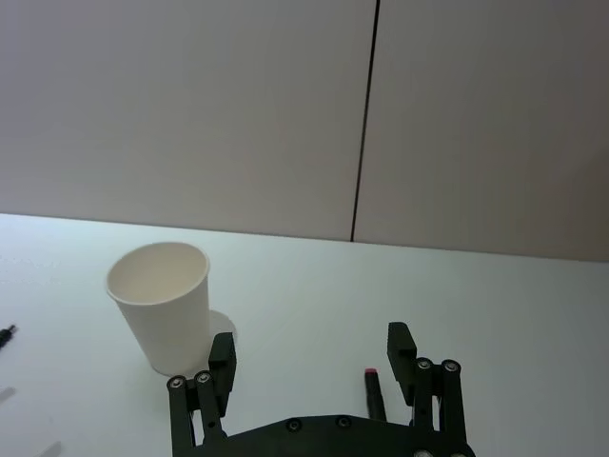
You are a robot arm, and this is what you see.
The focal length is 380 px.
- Does the spot at (304, 429) or the white paper cup located at (162, 305) sit farther from the camera?
a: the spot at (304, 429) b: the white paper cup located at (162, 305)
- b
- i need the depth for the spot at (202, 82)
a: 35.4 inches b: 69.0 inches c: 18.2 inches
- c
- Compute the norm of the vector from the spot at (541, 353) to the white paper cup located at (162, 305).
a: 10.4 inches b: 16.4 inches
- b
- Judge whether the spot at (541, 353) lies more than 30 inches away from the camera.
a: No b: Yes
- a
- If you measured straight from the spot at (360, 130) to the spot at (202, 82) with a ruler, what would you get?
a: 8.1 inches b: 4.4 inches
- a
- Report the depth value at the spot at (536, 75).
a: 15.7 inches b: 23.7 inches
- a
